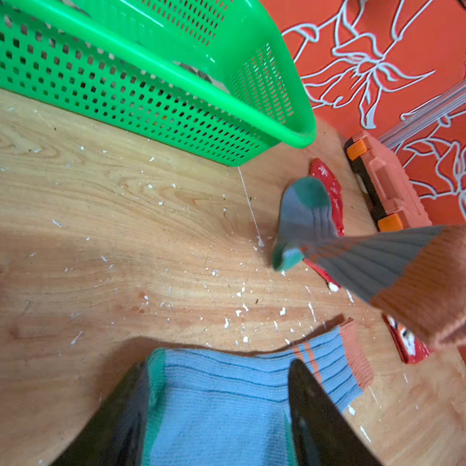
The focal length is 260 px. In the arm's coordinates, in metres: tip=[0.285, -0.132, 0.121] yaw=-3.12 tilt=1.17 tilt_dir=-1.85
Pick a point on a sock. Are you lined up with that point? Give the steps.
Sock: pixel (416, 272)
Going straight down, the gripper lands at: (121, 391)
Gap right in the image ≈ 0.110 m
Gap up in the image ≈ 0.051 m
Image right, in the arm's axes = (cos(yaw), sin(yaw)) = (cos(-3.12), sin(-3.12)) = (-1.000, -0.022)
Image up, in the arm's axes = (-sin(yaw), cos(yaw)) = (0.022, -1.000)
Move = gap right × image right + gap up × image up = 0.110 × (-1.000, -0.022) + 0.051 × (0.022, -1.000) = (-0.109, -0.053) m
Target = tip + move = (0.285, -0.132) + (-0.109, -0.053) = (0.176, -0.185) m
Distance to move = √((-0.109)² + (-0.053)²) = 0.121 m
Lined up (within 0.02 m)? 0.121 ≥ 0.02, so no
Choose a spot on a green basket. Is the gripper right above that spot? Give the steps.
Green basket: pixel (180, 72)
Going straight down, the gripper lands at: (121, 391)
Gap right in the image ≈ -0.028 m (measured parallel to the ground, though from here the point appears right of the landing spot)
Gap up in the image ≈ 0.166 m
Image right, in the arm's axes = (cos(yaw), sin(yaw)) = (cos(-3.12), sin(-3.12)) = (-1.000, -0.022)
Image up, in the arm's axes = (-sin(yaw), cos(yaw)) = (0.022, -1.000)
Move = gap right × image right + gap up × image up = -0.028 × (-1.000, -0.022) + 0.166 × (0.022, -1.000) = (0.032, -0.165) m
Target = tip + move = (0.285, -0.132) + (0.032, -0.165) = (0.317, -0.297) m
Distance to move = √(0.032² + (-0.165)²) = 0.168 m
Lined up (within 0.02 m)? 0.168 ≥ 0.02, so no
